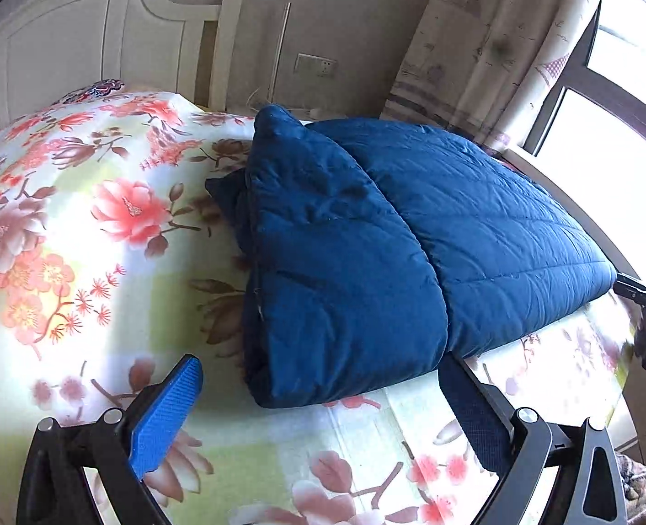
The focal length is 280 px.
[request] Verify: the spot at (418, 117) has smaller depth from the camera than the large dark blue quilted garment at (364, 249).
[reply] no
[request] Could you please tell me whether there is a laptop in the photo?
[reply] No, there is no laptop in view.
[request] How far from the camera would you say the spot at (398, 185) is (centimeters)? Leave out the unit.
[reply] 17.2
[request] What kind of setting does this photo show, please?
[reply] It shows a bed with floral bedding beside a window.
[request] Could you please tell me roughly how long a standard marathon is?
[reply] A standard marathon is about 42.2 kilometres, or roughly 26.2 miles.
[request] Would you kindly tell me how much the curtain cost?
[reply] I'm afraid the photo can't tell me what the curtain cost.
